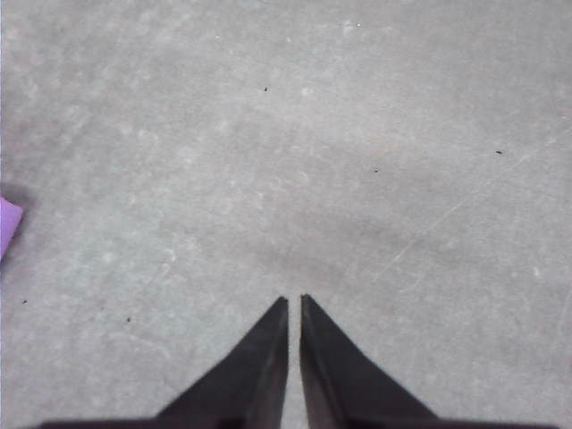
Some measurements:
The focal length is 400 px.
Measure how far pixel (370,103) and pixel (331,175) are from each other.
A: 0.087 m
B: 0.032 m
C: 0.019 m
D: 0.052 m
A

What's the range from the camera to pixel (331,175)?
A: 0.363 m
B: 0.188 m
A

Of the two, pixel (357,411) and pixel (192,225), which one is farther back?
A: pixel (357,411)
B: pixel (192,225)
B

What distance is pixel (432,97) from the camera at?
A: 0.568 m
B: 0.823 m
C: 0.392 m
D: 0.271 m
C

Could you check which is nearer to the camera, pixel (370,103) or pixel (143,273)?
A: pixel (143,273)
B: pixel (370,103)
A

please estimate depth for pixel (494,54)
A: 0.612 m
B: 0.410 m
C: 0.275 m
B

